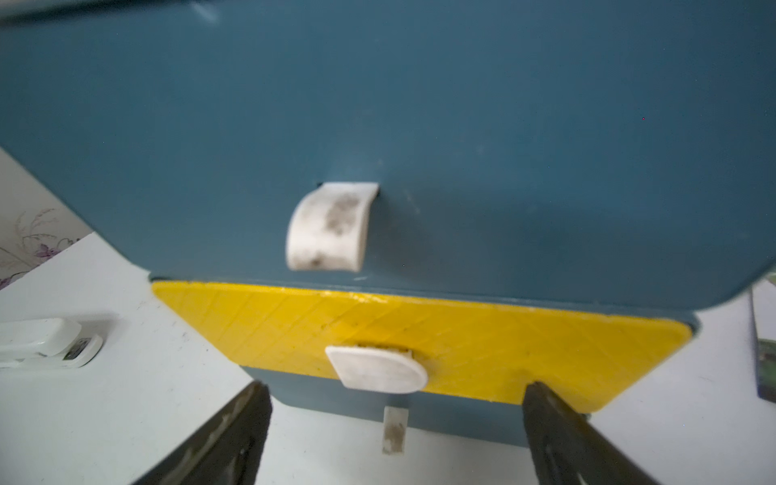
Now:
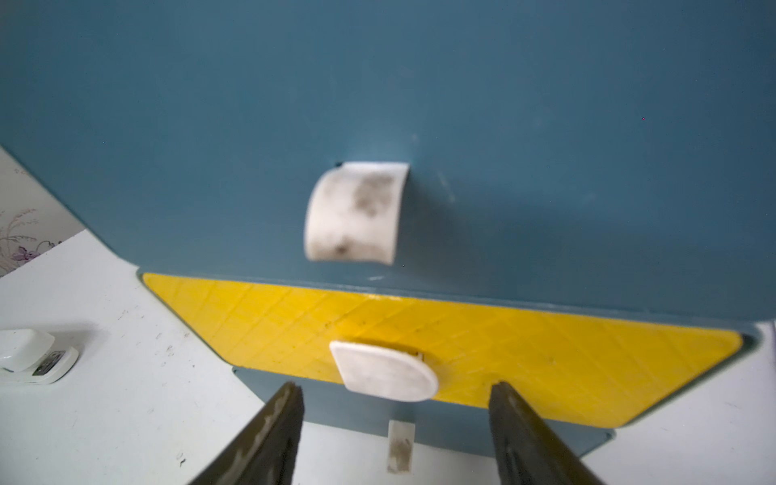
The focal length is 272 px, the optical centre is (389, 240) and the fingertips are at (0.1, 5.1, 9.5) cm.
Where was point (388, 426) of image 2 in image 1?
[384, 411]
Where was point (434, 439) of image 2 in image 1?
[427, 424]
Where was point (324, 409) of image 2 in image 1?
[327, 400]
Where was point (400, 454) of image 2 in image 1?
[394, 436]
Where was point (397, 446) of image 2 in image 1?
[392, 429]
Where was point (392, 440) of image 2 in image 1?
[387, 424]
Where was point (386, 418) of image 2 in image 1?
[382, 405]
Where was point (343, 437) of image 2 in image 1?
[343, 423]
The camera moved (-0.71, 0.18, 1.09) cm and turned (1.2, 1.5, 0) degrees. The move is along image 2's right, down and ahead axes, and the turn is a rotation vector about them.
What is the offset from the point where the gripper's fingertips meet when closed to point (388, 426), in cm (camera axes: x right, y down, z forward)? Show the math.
Same point in image 1: (384, 411)
Lens distortion: small
Corrected for the turn = (384, 411) rotated by (-1.2, -1.5, 0) degrees = (377, 419)
Shift in x = 377 − 388 = -11 px
Pixels from centre = 377 − 389 = -12 px
Depth = (focal length × move right − pixels from centre × move ahead) / shift = (272 × (-0.71) − (-12) × 1.09) / (-11) = (-193.12 − (-13.08)) / (-11) = -180.04 / (-11) = 16.4 cm
Right of the camera ≈ 0.0 cm
Down from the camera ≈ 10.4 cm
From the fingertips = (right, down, depth) − fingertips = (0.0, 10.4, 16.4) − (0.1, 5.1, 9.5) = (-0.1, 5.3, 6.9) cm
Between the fingers? no
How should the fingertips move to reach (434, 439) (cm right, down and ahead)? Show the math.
Same point in image 1: (427, 424)
Lens distortion: small
Corrected for the turn = (427, 424) rotated by (-1.2, -1.5, 0) degrees = (420, 432)
Shift in x = 420 − 434 = -14 px
Pixels from centre = 420 − 389 = 31 px
Depth = (focal length × move right − pixels from centre × move ahead) / shift = (272 × (-0.71) − 31 × 1.09) / (-14) = (-193.12 − 33.79) / (-14) = -226.91 / (-14) = 16.2 cm
Right of the camera ≈ 2.7 cm
Down from the camera ≈ 11.1 cm
From the fingertips = (right, down, depth) − fingertips = (2.7, 11.1, 16.2) − (0.1, 5.1, 9.5) = (2.6, 6.0, 6.7) cm
Between the fingers? no
